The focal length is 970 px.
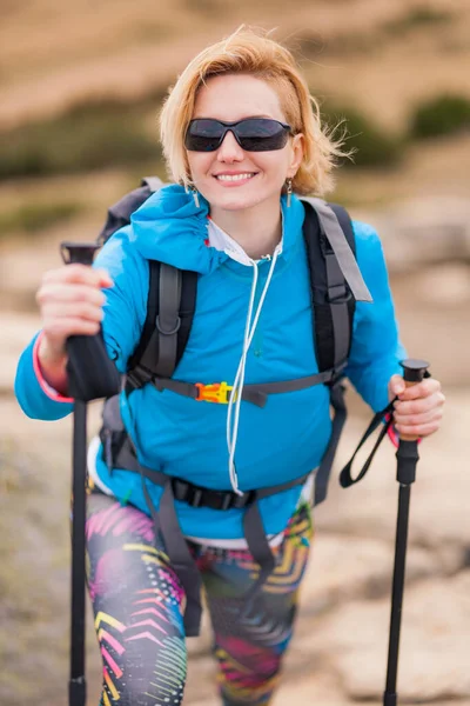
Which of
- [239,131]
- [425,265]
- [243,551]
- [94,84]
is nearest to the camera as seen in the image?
[239,131]

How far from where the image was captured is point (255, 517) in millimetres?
2738

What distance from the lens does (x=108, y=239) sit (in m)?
2.64

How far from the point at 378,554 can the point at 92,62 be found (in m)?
20.1

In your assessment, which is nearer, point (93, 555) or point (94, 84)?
point (93, 555)

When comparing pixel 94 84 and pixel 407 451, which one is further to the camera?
pixel 94 84

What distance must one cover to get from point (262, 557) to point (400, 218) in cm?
989

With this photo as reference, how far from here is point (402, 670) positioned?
13.3ft

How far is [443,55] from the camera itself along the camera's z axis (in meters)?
25.2

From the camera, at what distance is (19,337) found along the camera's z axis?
6613 mm

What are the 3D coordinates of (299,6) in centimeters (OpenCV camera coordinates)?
(168, -907, 2548)

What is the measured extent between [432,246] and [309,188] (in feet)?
30.2

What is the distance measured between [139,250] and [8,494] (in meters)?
2.34

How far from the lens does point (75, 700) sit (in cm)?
224

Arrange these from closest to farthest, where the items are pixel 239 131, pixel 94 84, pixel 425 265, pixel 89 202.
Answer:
pixel 239 131 → pixel 425 265 → pixel 89 202 → pixel 94 84

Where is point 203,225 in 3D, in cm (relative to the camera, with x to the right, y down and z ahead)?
(-8, -33, 255)

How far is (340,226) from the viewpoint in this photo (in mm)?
2643

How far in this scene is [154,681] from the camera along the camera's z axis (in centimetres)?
231

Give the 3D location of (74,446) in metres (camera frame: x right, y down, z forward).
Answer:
(-0.34, 0.20, 2.07)

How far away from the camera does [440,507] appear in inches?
205

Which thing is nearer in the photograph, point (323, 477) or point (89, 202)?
point (323, 477)

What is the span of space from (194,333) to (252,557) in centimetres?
75

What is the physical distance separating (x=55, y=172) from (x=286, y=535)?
16.8m
